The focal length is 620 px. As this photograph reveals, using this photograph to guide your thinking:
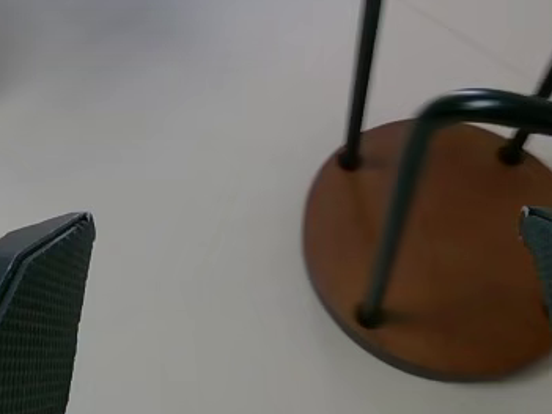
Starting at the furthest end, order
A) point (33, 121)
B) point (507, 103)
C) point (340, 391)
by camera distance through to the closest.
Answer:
point (33, 121), point (340, 391), point (507, 103)

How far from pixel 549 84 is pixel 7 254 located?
0.189 metres

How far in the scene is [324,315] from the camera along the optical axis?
0.220m

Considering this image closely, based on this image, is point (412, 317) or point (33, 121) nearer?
point (412, 317)

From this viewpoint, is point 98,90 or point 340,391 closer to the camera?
point 340,391

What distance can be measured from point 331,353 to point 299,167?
0.246ft

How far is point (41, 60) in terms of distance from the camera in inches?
11.28

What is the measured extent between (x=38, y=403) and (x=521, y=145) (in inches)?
8.35

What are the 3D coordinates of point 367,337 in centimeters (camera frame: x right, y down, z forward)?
(3.0, 4.3, 21.1)

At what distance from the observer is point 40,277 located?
0.077 meters

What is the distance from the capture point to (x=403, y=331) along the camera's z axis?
21.2cm

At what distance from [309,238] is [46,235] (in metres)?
0.153

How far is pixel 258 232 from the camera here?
0.776 feet

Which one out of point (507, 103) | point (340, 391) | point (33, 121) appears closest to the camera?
point (507, 103)

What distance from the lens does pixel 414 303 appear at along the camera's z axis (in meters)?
0.218

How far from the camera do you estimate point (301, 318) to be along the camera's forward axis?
22.0cm

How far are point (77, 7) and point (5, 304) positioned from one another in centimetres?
27.4

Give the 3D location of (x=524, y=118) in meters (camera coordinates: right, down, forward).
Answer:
(0.046, -0.017, 0.117)

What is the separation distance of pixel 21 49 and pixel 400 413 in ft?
0.767

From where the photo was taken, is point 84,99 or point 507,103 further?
point 84,99

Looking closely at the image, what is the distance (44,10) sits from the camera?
1.002ft

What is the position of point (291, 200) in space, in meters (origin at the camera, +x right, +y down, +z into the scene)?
(0.006, -0.003, 0.243)

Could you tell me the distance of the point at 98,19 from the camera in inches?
11.86
